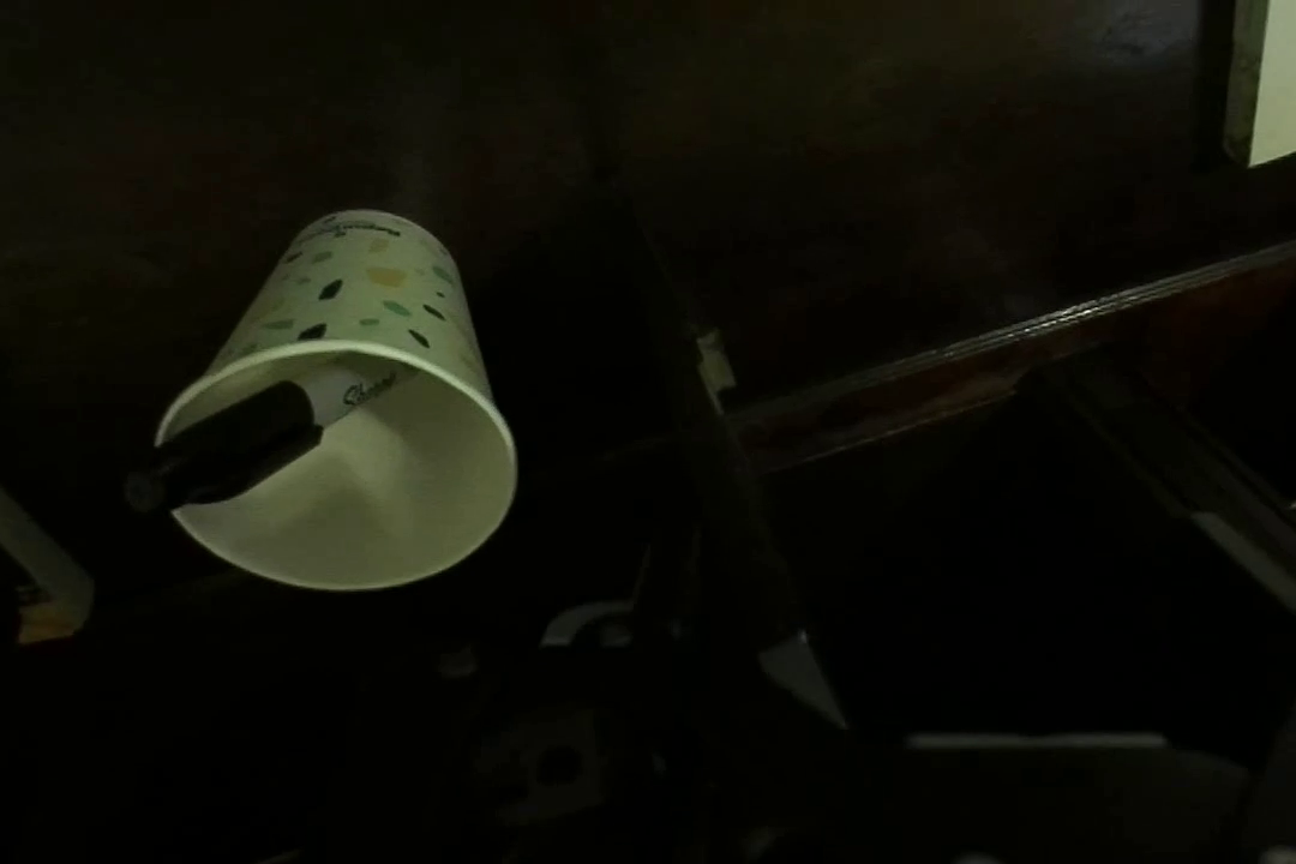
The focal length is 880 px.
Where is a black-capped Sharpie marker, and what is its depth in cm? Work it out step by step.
Location: (258, 437)
Endpoints: (251, 396), (285, 464)
Size in the image = √((285 − 251)² + (464 − 396)²) = 76 px
Physical size ≈ 2.0 cm
Depth = focal length × physical size / size in the image = 880 × 2.0 / 76 = 23.2 cm
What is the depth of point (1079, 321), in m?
0.42
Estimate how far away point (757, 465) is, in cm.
41.8
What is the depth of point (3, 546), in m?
0.31
